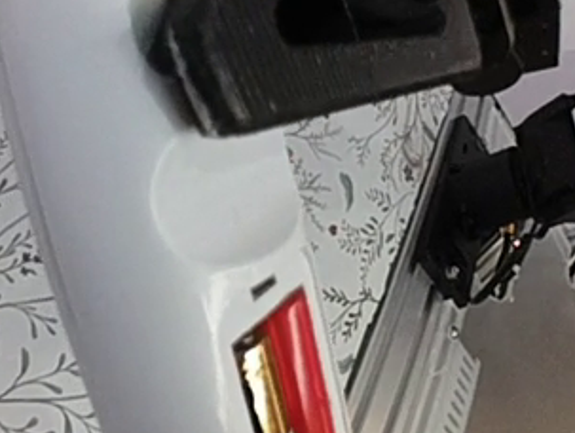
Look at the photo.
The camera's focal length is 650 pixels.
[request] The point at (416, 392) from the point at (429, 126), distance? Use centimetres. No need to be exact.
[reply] Roughly 24 centimetres
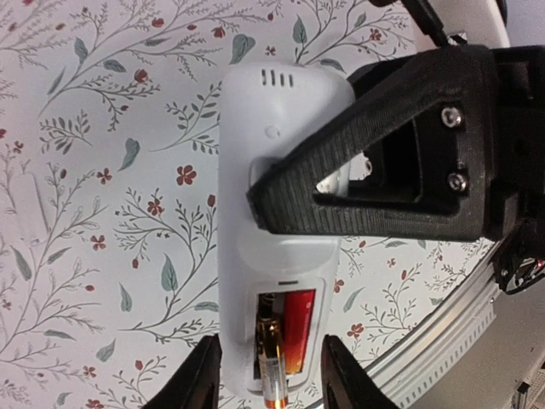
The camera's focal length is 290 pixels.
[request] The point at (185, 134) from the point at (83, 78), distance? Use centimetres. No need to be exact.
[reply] Roughly 11 centimetres
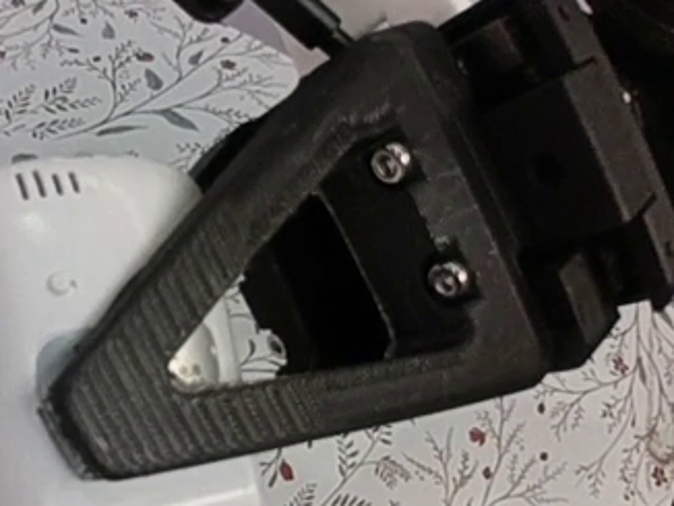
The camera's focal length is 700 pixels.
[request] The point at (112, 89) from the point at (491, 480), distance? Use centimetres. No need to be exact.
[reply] Roughly 40 centimetres
